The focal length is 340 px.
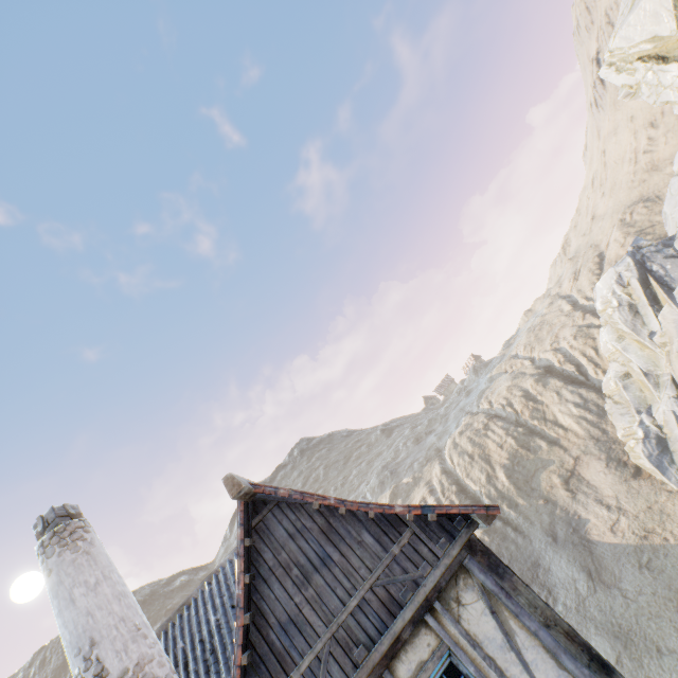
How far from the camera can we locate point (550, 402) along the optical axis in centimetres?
3481

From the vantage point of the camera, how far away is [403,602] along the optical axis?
4730 millimetres

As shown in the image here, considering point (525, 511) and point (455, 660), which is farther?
point (525, 511)

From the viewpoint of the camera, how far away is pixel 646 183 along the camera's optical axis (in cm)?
3962

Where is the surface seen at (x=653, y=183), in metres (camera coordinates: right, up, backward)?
(35.56, 17.57, -38.38)

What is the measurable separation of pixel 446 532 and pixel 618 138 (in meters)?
68.2

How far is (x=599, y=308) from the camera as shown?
29469 millimetres

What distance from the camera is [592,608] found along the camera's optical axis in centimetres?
1972

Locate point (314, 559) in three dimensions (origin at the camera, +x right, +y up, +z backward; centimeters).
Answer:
(-37, -331, -508)

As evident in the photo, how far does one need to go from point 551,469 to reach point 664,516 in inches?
382

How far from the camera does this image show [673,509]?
65.1 ft

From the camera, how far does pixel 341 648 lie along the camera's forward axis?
455cm

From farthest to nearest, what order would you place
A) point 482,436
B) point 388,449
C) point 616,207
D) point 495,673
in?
point 388,449, point 616,207, point 482,436, point 495,673

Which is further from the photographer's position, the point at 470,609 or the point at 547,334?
the point at 547,334

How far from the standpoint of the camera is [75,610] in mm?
4773

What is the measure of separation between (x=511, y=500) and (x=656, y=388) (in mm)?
14703

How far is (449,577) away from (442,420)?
2605 inches

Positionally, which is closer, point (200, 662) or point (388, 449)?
point (200, 662)

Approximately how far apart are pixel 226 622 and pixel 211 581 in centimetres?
122

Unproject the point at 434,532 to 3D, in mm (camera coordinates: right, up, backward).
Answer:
(1443, -2909, -5102)

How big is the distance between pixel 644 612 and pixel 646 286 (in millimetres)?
19859

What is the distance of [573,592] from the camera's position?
21.2 m

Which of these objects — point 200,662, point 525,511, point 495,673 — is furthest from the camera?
point 525,511
